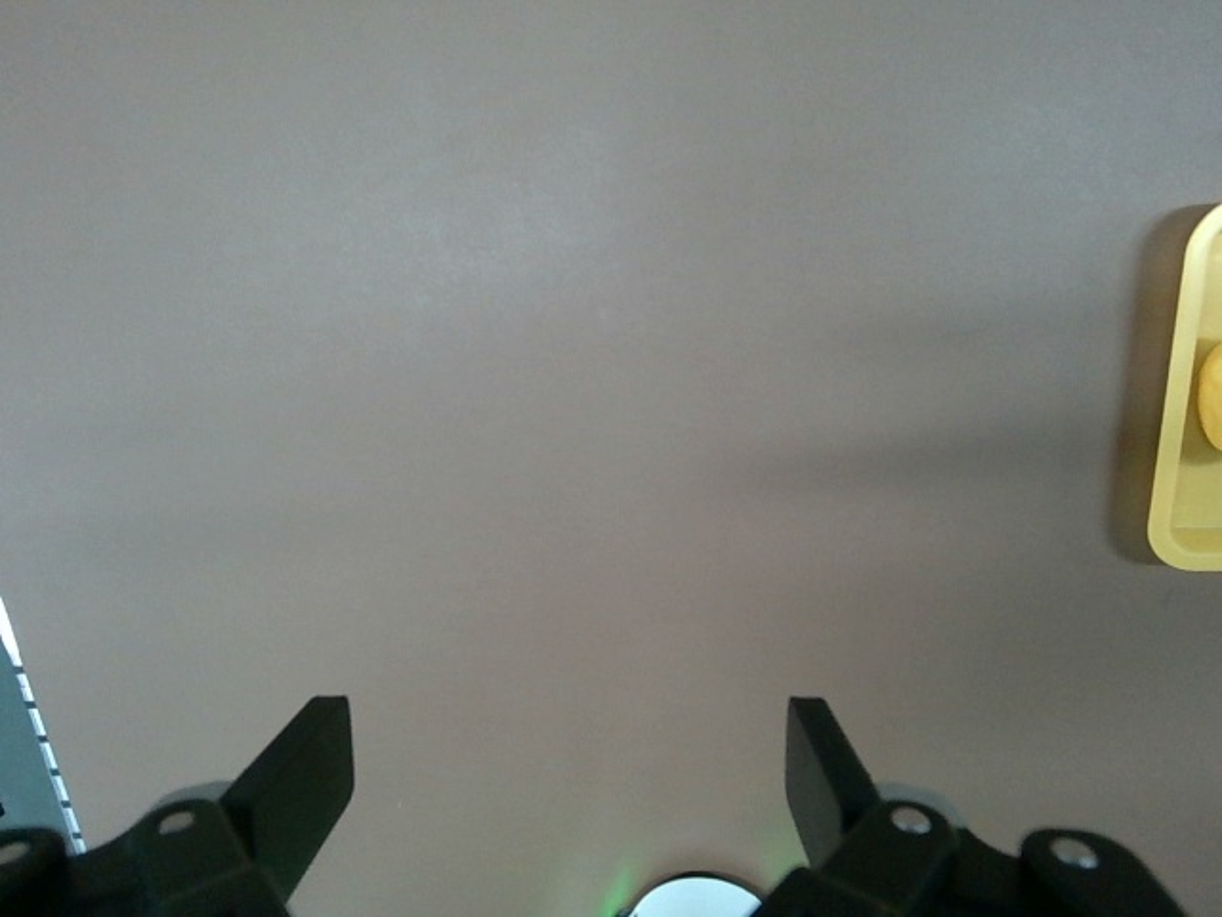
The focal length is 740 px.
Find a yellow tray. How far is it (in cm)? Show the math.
Location: (1186, 501)
Opposite edges: (1184, 258), (1184, 568)
Span in pixels = 568 − 258 = 310 px
Physical span ≈ 22.2 cm
Distance = focal length × physical span ÷ span in pixels = 740 × 22.2 ÷ 310 = 53.0 cm
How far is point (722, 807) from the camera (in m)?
0.662
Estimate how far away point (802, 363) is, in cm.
55.8
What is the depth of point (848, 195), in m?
0.524
